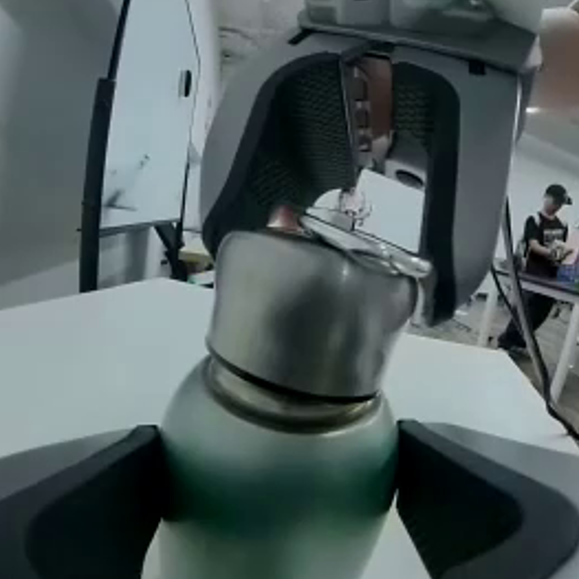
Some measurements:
* **distance between the green bottle at (x=271, y=522) and the steel lid at (x=309, y=311):** 2 inches.
